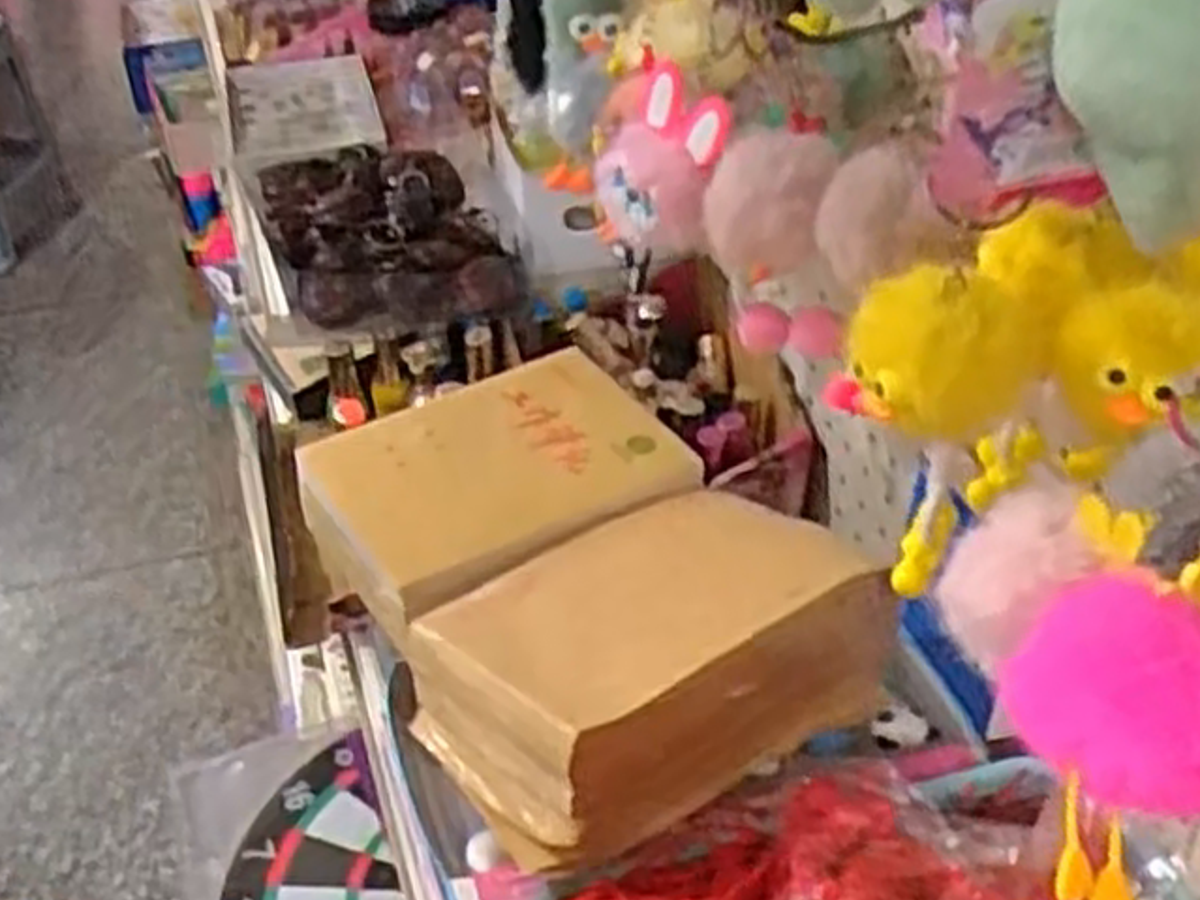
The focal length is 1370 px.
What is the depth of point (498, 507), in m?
0.692
